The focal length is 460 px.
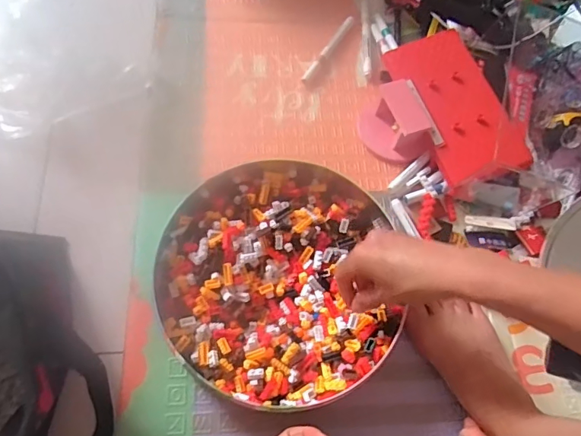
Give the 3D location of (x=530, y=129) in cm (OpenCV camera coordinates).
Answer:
(30.3, -11.1, 58.4)

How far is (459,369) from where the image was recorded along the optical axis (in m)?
0.442

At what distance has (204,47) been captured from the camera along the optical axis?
630 millimetres

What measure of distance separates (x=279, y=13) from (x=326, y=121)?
0.199m

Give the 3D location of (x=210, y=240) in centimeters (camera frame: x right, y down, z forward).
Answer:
(-8.2, 2.2, 46.9)

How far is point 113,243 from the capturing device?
0.510 metres

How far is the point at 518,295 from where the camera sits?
0.315 metres

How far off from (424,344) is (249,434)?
197 millimetres

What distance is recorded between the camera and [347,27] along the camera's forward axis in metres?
0.656

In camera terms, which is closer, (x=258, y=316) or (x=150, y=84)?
(x=258, y=316)

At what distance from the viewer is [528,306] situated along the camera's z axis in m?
0.312

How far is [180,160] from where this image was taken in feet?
1.841

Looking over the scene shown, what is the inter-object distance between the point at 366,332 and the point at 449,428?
12.4 cm

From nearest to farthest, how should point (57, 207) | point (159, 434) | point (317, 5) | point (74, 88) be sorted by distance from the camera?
point (159, 434) < point (57, 207) < point (74, 88) < point (317, 5)

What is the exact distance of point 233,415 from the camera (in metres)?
0.448

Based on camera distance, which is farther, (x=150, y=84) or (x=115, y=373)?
(x=150, y=84)

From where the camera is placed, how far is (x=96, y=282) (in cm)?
48.9

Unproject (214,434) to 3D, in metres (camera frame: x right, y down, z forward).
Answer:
(-0.072, 0.206, 0.437)

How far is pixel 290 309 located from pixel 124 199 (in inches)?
9.25

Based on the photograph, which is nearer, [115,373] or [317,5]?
[115,373]

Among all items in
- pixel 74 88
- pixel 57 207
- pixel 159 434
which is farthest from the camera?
pixel 74 88

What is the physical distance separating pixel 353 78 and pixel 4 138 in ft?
1.464

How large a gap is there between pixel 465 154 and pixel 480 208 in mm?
68
